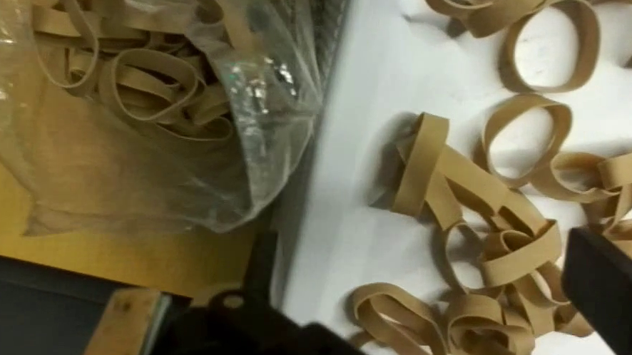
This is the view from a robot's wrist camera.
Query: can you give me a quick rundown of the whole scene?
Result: Tan rubber bands are scattered and piled on a white surface on the right, and more of them sit in a clear plastic bag at the upper left. Under the bag is a yellowish-brown surface, and dark gripper parts show along the bottom and right edges.
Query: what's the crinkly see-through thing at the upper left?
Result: It's a clear plastic bag.
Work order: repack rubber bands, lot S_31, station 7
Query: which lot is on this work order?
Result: The lot is S_31.
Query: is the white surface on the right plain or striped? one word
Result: Plain
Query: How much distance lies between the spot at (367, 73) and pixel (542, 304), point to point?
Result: I get 0.153 metres.
